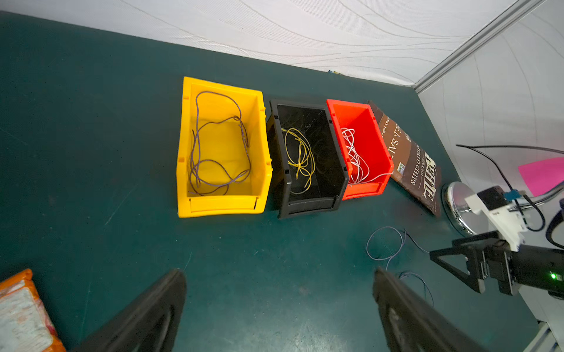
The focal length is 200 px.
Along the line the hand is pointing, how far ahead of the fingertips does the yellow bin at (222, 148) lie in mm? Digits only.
262
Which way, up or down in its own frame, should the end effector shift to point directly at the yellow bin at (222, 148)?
down
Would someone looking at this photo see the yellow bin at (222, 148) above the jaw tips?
yes
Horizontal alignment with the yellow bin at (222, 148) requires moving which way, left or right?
left
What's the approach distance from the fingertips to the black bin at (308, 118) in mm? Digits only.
327
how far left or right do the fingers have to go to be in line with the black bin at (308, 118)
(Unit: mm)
59 to the right
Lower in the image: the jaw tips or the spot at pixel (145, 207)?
the jaw tips
